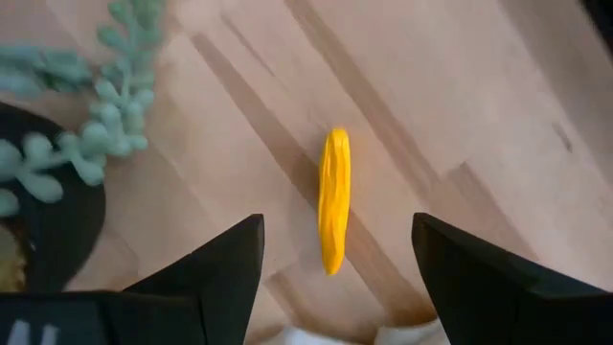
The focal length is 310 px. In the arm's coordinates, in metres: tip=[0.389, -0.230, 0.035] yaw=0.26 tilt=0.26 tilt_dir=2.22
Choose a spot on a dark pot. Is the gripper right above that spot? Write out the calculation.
Dark pot: at (60, 224)
Going straight down, the gripper lands at: (343, 207)
Gap right in the image ≈ -0.099 m
Gap up in the image ≈ 0.001 m
Image right, in the arm's axes = (cos(yaw), sin(yaw)) = (cos(0.26), sin(0.26)) = (0.966, 0.257)
Image up, in the arm's axes = (-sin(yaw), cos(yaw)) = (-0.257, 0.966)
Move = gap right · image right + gap up · image up = -0.099 · (0.966, 0.257) + 0.001 · (-0.257, 0.966) = (-0.096, -0.024) m
Goal = tip + move = (0.389, -0.230) + (-0.096, -0.024) = (0.293, -0.254) m
Distance to move = √((-0.096)² + (-0.024)²) = 0.099 m
Lined up (within 0.02 m)? 0.099 ≥ 0.02, so no
